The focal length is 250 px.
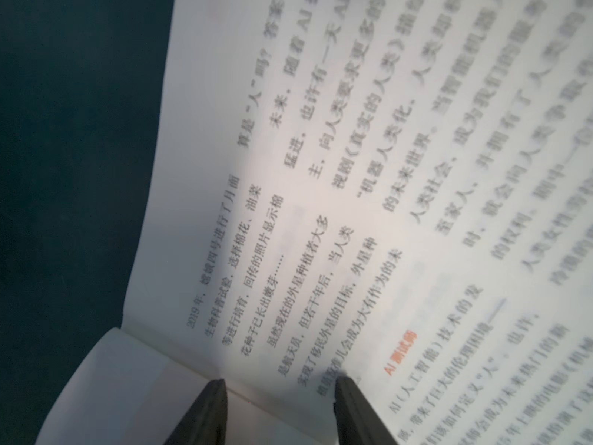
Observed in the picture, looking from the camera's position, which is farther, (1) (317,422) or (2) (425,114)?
(1) (317,422)

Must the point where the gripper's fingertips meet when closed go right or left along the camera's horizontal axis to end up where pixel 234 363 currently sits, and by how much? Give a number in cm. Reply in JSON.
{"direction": "left", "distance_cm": 2.0}

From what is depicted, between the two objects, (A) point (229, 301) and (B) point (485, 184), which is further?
(A) point (229, 301)

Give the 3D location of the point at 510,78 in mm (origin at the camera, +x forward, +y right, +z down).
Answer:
(65, 52, -33)

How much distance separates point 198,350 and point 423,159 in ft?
0.337

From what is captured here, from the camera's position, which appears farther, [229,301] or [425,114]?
[229,301]

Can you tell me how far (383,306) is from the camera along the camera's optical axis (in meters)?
0.081

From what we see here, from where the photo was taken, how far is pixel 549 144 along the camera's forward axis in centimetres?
6.6

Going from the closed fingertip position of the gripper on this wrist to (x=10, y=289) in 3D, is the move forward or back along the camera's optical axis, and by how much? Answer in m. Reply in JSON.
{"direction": "forward", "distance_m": 0.028}

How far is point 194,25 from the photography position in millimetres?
78

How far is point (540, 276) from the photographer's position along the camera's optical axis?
7.2 cm

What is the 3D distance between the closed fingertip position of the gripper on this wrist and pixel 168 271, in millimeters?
57

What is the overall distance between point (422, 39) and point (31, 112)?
0.146 metres

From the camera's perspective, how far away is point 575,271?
0.071 m

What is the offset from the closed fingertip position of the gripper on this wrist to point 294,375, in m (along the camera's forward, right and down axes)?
(-0.001, 0.005, 0.000)

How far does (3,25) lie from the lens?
0.094m

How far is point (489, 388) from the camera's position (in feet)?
0.265

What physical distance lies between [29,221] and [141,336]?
76 millimetres

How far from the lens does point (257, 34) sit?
7.3 centimetres

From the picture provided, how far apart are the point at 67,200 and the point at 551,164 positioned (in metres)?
0.169

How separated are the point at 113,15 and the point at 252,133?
0.065m

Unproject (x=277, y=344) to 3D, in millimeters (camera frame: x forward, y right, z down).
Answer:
(91, -7, 43)

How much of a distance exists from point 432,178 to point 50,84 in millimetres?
143

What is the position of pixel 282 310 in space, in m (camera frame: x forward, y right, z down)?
(0.088, -0.005, 0.030)

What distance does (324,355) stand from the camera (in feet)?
0.290
